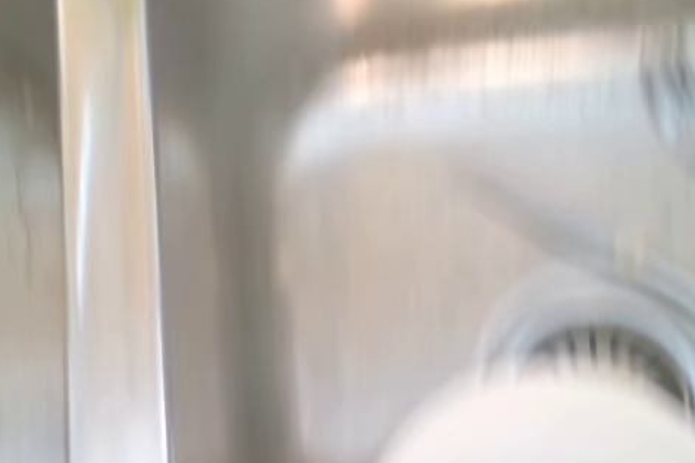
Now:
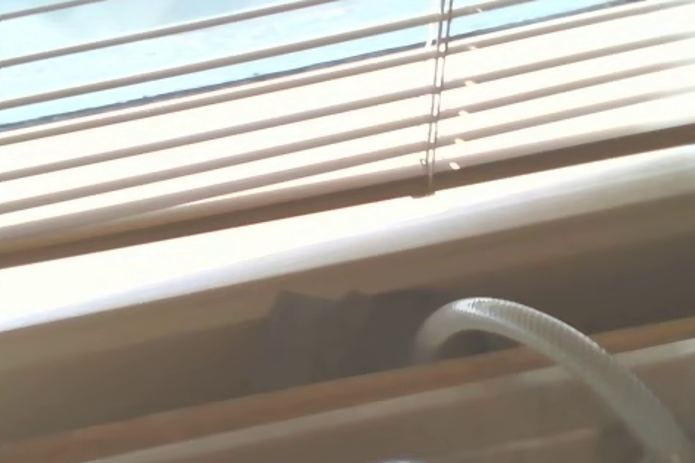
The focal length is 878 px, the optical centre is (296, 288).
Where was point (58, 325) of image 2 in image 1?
out of view
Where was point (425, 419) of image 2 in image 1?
out of view
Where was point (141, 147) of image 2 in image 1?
out of view
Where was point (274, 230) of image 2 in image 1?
out of view
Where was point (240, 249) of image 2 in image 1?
out of view
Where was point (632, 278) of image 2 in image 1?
out of view
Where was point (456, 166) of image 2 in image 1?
out of view
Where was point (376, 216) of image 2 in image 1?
out of view
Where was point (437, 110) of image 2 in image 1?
out of view
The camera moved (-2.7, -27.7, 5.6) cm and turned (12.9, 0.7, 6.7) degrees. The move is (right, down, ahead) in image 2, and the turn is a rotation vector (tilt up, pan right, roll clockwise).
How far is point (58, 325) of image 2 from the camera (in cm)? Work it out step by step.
In image 1: out of view, so can't triangulate
Depth ≈ 46.8 cm
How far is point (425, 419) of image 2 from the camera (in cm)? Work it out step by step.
In image 1: out of view, so can't triangulate
Depth ≈ 32.2 cm
